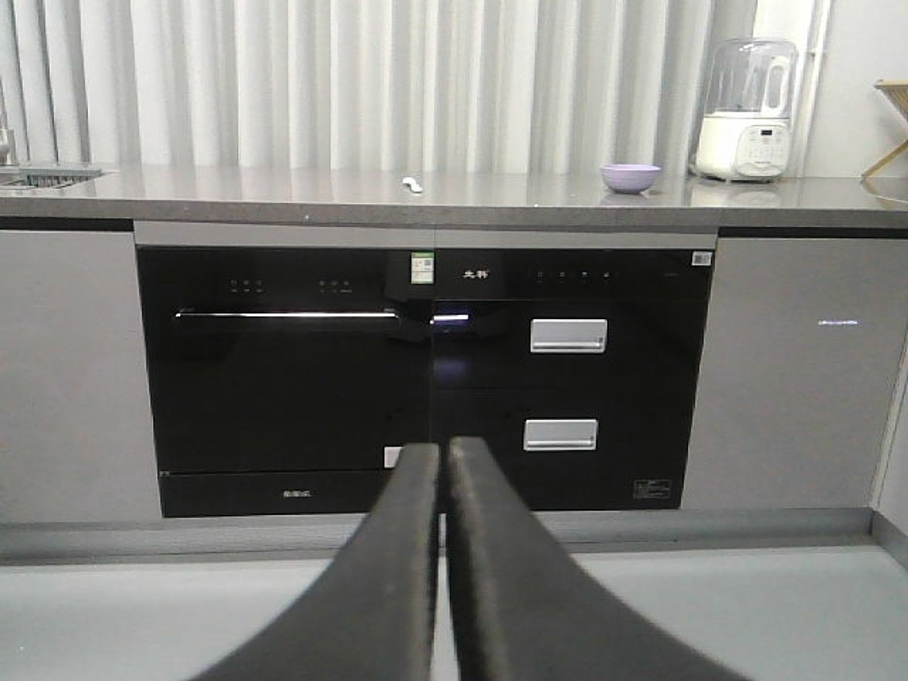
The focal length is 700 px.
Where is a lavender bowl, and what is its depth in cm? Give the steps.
Location: (629, 178)
Edges: (601, 178), (655, 180)
Apparent size = sqrt((655 - 601)**2 + (180 - 178)**2) = 54 px
Actual size ~ 11.7 cm
Distance from the camera = focal length * actual size / apparent size = 700 * 11.7 / 54 = 151.7 cm
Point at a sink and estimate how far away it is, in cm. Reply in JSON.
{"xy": [44, 175], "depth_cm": 177.8}
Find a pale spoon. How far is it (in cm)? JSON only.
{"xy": [410, 183], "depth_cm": 163.5}
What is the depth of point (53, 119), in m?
1.923
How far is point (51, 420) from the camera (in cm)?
147.5
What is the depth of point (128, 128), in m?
1.961
